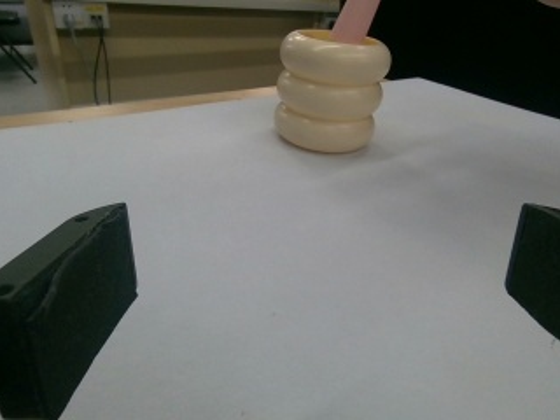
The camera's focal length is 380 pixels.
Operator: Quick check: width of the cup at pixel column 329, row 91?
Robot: 3.8 in.
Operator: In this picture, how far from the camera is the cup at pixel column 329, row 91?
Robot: 13.2 in.
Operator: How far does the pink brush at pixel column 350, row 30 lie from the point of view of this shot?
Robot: 14.0 in.
